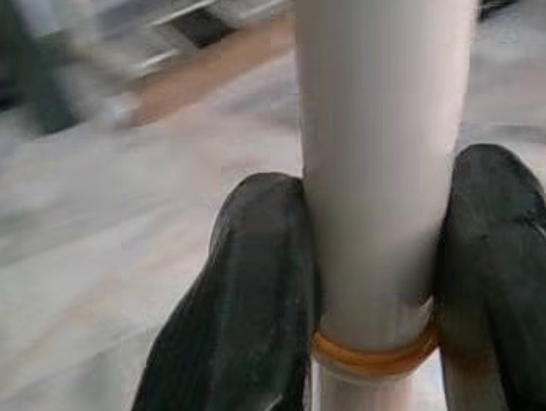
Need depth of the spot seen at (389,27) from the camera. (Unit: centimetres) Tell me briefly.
Approximately 6.4 cm.
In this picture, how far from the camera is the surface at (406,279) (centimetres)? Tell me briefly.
Close to 8.8 cm.
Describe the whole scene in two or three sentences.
Two dark gripper fingers are on either side of a pale, smooth cylindrical object with an orange-brown band around its lower part. Behind it is a blurry, light-coloured surface with soft grey and pinkish patches. Toward the top left there are a blurred brown strip and some dark shapes.
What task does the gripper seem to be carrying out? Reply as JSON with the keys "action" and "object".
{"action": "gripping", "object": "pale cylindrical object with an orange-brown band"}
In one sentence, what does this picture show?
The picture shows a close-up of a pale cylindrical object with an orange-brown band between two black gripper fingers, against a blurred, light-coloured background.
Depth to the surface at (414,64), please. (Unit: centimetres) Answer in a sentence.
It's about 6.7 cm away.
